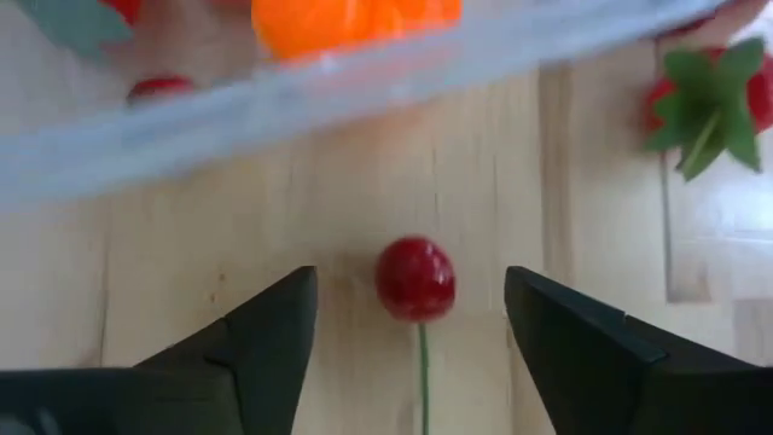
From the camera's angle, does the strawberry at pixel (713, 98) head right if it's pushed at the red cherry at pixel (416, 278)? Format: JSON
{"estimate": "no"}

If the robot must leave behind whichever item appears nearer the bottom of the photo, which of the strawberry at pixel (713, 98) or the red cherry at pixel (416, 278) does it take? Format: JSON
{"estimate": "the strawberry"}

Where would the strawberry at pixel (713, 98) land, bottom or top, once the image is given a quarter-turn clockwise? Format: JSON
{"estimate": "bottom"}

